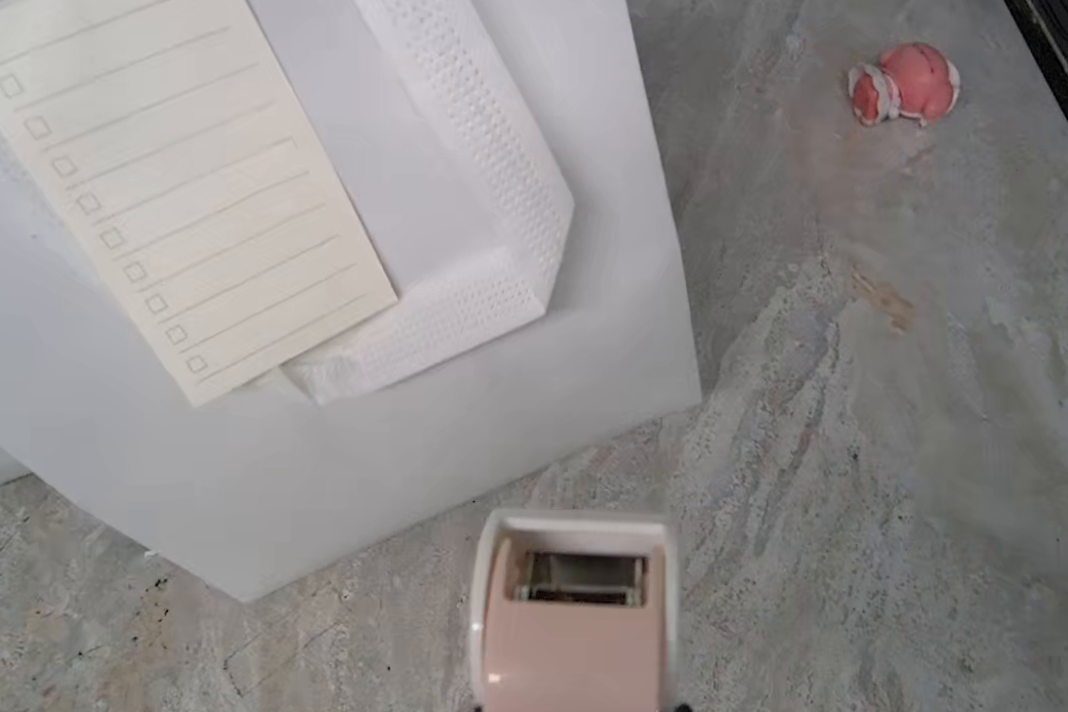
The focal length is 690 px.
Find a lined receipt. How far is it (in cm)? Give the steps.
Location: (114, 55)
Endpoints: (11, 144), (250, 11)
Size in pixels = sqrt((250 - 11)**2 + (144 - 11)**2) = 274 px
True size ~ 6.7 cm
Depth = focal length * true size / size in pixels = 690 * 6.7 / 274 = 16.9 cm
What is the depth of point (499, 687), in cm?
8.3
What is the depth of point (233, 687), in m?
0.304
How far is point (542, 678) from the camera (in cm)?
8.3
